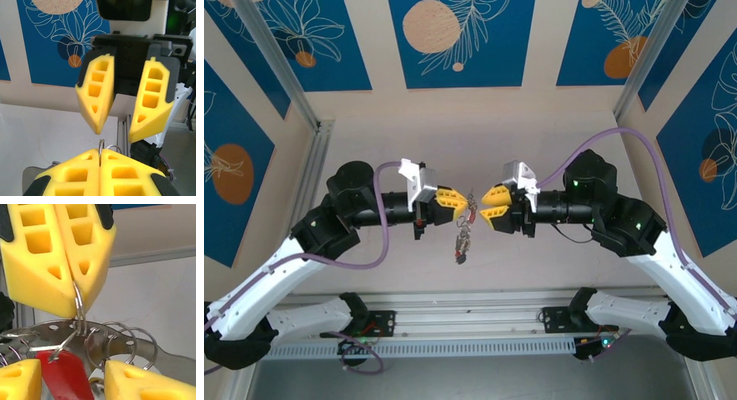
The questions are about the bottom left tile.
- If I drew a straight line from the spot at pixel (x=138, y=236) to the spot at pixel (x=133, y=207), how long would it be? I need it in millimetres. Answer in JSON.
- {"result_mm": 114}
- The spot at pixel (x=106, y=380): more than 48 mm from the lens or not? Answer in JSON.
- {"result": true}
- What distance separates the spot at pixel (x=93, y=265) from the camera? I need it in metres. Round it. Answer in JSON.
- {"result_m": 0.11}
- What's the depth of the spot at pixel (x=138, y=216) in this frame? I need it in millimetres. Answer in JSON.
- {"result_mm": 814}
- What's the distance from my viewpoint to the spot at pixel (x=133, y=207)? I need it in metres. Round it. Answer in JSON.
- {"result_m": 0.78}
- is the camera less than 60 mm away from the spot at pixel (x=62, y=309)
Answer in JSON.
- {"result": false}
